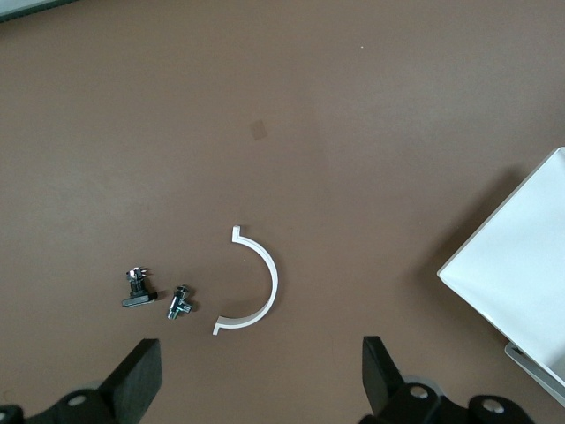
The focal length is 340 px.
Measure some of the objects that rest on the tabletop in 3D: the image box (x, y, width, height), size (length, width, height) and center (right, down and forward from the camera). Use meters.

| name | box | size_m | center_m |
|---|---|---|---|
| small black metal connector | [122, 267, 36, 40] | [0.063, 0.063, 0.019] | [-0.257, 0.132, 0.605] |
| white curved plastic part | [213, 225, 65, 110] | [0.193, 0.095, 0.017] | [-0.057, 0.127, 0.593] |

